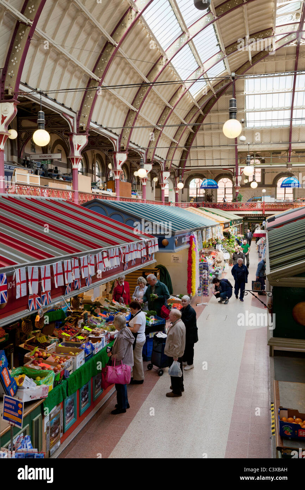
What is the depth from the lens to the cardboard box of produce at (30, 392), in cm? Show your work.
Edge pixels: (15, 396), (48, 391)
True size across the view ≈ 35.1 cm
Size in pixels = √((48 - 15)² + (396 - 391)²) = 33 px
Focal length ≈ 350 px
Distance from the camera = focal length · true size / size in pixels = 350 · 35.1 / 33 = 372.3 cm
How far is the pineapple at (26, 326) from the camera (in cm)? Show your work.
Edge pixels: (27, 317), (27, 334)
True size across the view ≈ 26.3 cm
Size in pixels = 334 - 317 = 17 px
Distance from the camera = focal length · true size / size in pixels = 350 · 26.3 / 17 = 541.5 cm
